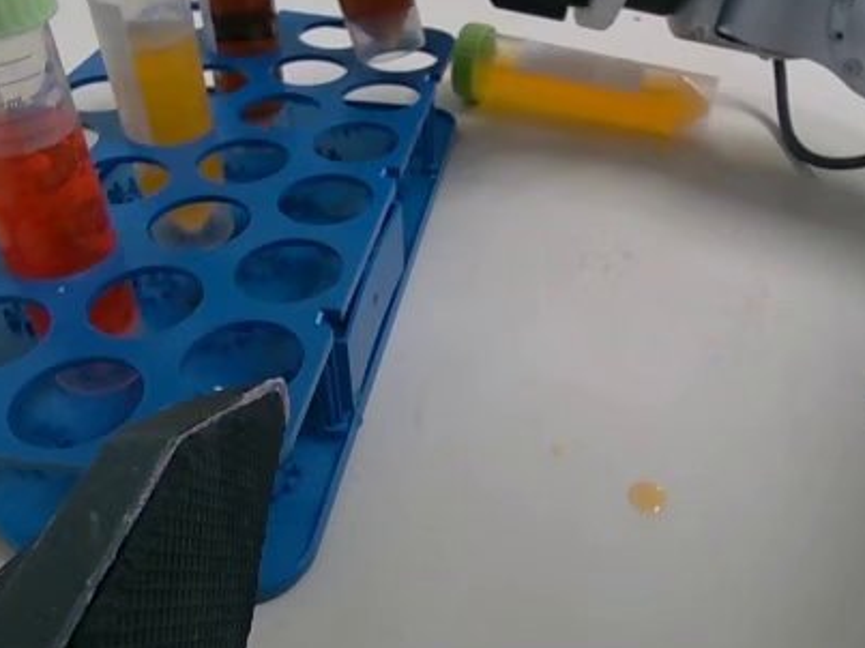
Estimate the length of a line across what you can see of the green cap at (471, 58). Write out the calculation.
Actual span ≈ 3.2 cm
Opposite edges: (458, 94), (484, 24)
Apparent span = √((484 - 458)² + (94 - 24)²) = 75 px
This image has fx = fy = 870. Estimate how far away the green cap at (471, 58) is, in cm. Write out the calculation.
Depth = focal length · actual span / apparent span = 870 · 3.2 / 75 = 37.1 cm
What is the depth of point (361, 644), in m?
0.19
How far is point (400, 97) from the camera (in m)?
0.33
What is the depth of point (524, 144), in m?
0.37
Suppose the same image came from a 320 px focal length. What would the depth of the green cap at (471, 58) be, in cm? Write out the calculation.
Depth = focal length · actual span / apparent span = 320 · 3.2 / 75 = 13.7 cm
